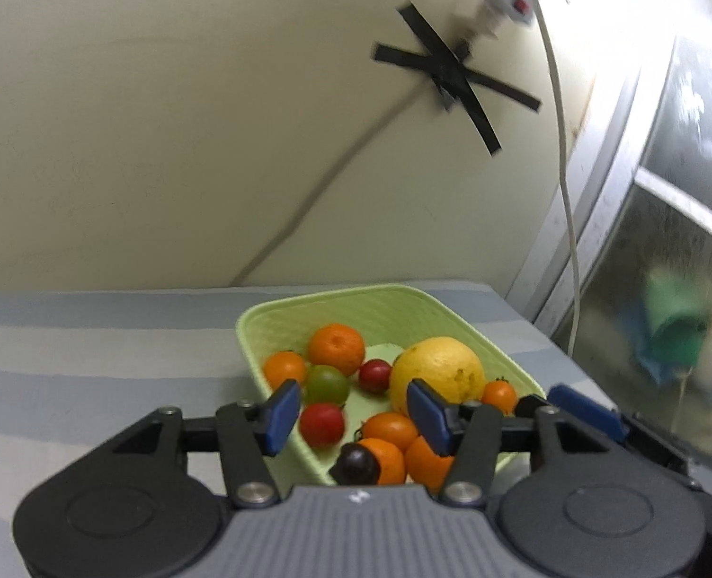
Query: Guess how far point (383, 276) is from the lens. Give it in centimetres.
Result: 44 cm
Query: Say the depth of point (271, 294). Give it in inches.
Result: 14 in
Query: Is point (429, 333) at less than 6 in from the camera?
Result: no
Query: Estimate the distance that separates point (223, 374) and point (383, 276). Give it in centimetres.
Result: 25 cm
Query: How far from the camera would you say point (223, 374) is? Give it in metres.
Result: 0.25 m
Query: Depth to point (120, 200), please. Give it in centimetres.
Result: 27 cm
